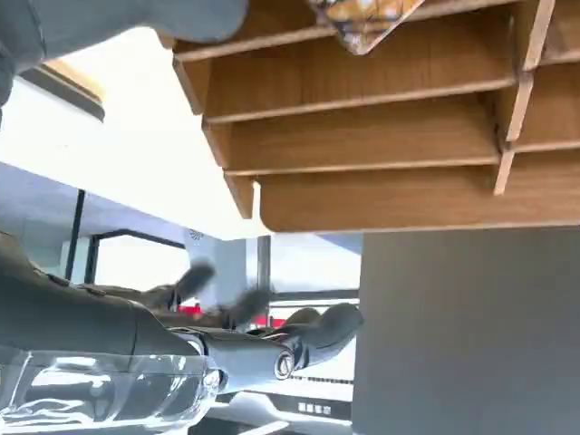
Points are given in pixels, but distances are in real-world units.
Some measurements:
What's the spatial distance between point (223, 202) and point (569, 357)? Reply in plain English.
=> They're about 16.1 inches apart.
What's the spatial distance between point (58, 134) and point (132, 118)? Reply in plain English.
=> They're about 2.4 inches apart.
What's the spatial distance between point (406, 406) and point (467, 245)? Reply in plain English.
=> They're about 4.3 inches apart.
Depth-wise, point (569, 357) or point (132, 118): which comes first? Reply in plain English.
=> Point (569, 357) is closer to the camera.
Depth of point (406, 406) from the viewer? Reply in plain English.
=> Maybe 9.8 inches.
